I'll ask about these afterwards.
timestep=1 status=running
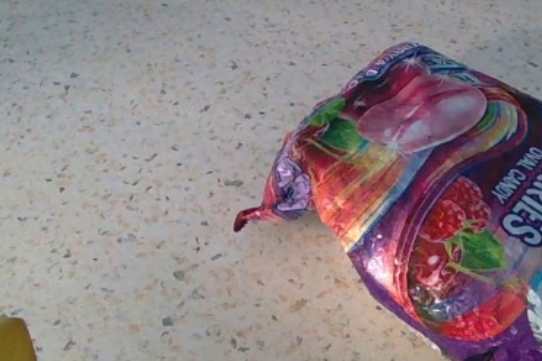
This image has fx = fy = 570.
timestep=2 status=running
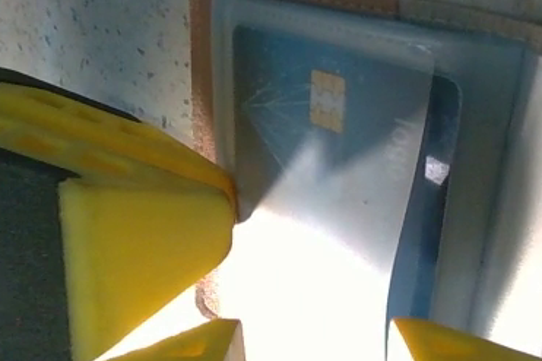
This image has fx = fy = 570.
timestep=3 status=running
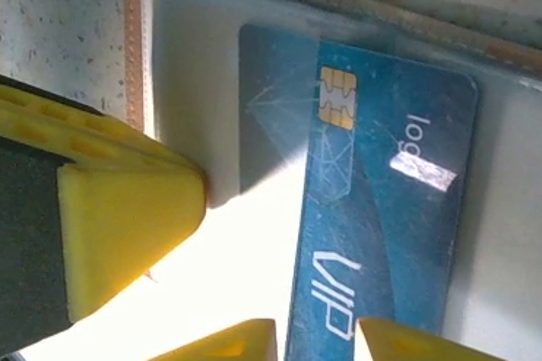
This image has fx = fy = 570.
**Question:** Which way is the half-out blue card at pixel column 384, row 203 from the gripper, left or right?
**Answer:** right

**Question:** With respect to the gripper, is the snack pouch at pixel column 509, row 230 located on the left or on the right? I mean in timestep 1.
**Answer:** right

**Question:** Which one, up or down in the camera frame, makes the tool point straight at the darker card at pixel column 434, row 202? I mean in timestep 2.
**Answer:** up

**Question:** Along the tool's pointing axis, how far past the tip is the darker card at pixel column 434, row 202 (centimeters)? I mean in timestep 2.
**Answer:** 2.2

